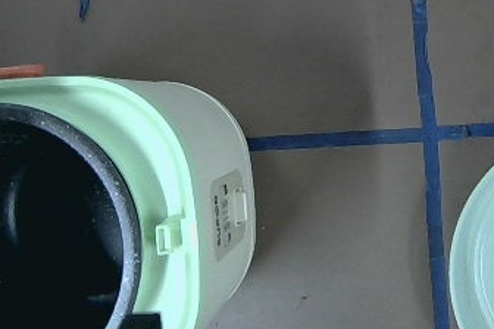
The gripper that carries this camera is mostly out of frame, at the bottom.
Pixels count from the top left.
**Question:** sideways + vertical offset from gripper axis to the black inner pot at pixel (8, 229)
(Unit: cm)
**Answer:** 20.6 centimeters left, 6.2 centimeters down

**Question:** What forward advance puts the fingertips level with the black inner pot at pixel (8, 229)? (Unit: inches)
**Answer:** approx. 10.3 inches

